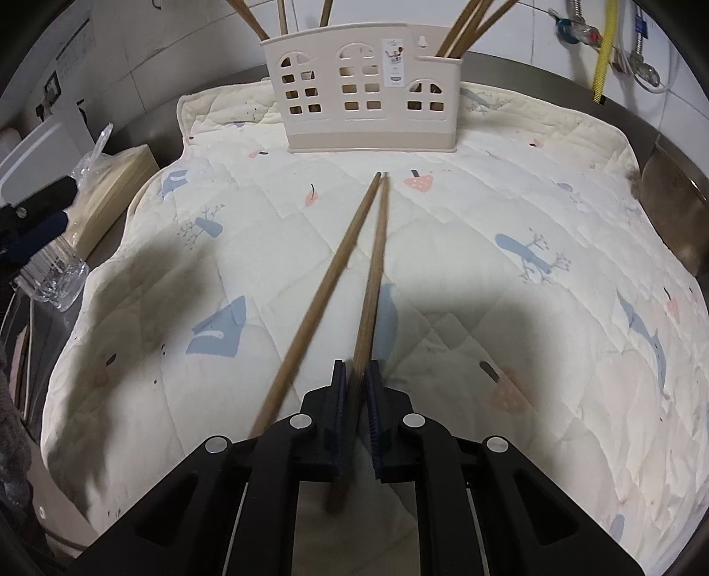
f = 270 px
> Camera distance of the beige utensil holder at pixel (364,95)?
21 centimeters
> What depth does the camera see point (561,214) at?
18 centimeters
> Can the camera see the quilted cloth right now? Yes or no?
yes
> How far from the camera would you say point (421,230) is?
18 centimeters
